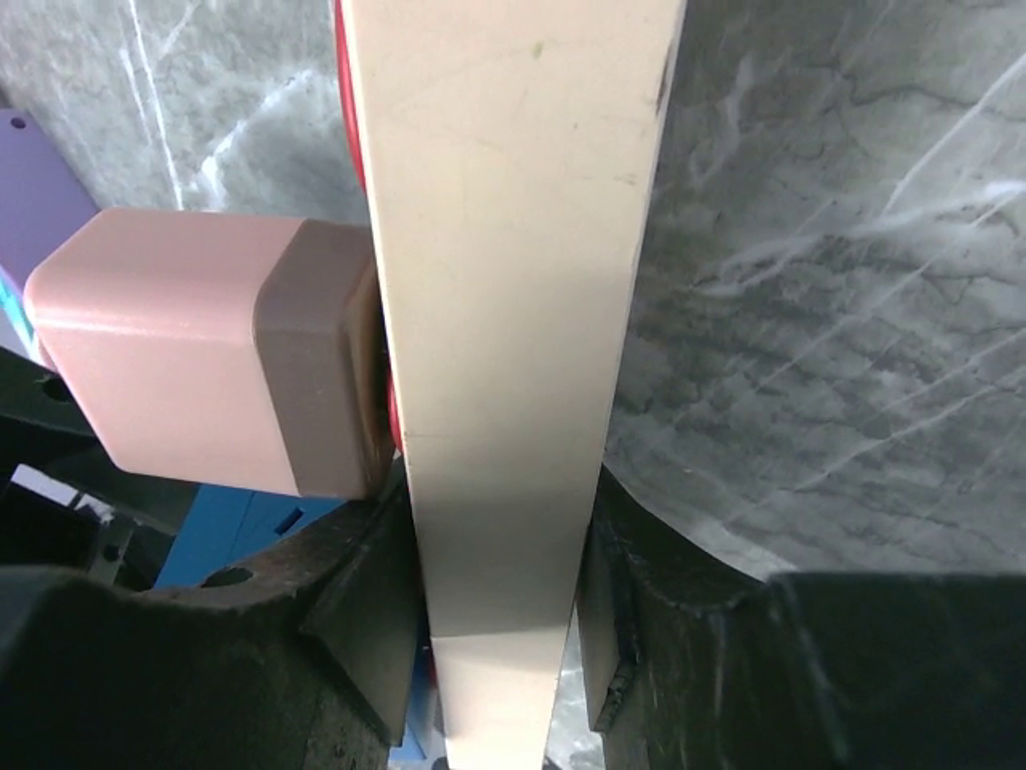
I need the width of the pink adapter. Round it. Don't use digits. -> four centimetres
